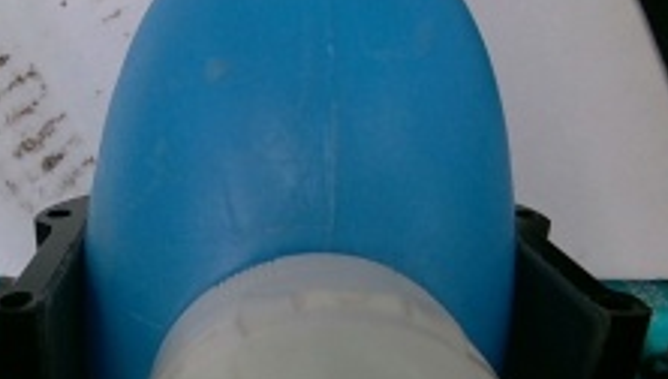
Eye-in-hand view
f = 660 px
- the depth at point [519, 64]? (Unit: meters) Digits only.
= 0.291
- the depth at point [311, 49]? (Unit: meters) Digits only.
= 0.084
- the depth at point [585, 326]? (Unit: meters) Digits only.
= 0.083
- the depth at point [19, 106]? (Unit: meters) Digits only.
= 0.258
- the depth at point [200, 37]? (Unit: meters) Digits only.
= 0.084
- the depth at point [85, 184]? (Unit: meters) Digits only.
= 0.269
